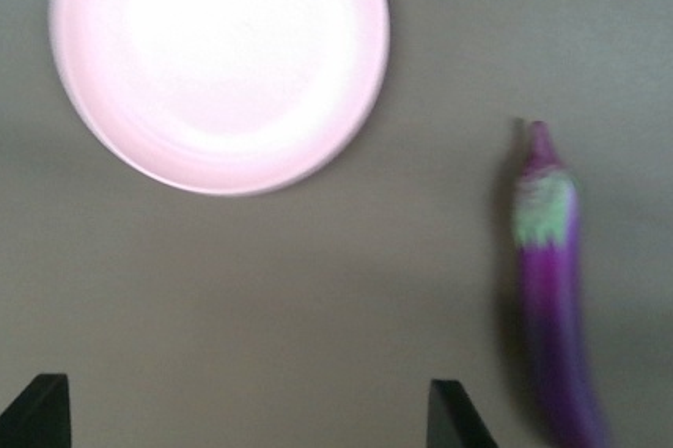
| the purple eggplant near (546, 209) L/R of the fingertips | right |
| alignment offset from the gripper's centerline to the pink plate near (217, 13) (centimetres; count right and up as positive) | (-3.4, 14.9) |
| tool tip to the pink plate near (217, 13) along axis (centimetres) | 22.7 |
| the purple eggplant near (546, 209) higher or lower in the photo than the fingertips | higher |
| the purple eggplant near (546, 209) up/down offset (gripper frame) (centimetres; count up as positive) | 2.9 |
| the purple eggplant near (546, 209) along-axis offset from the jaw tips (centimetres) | 20.7 |
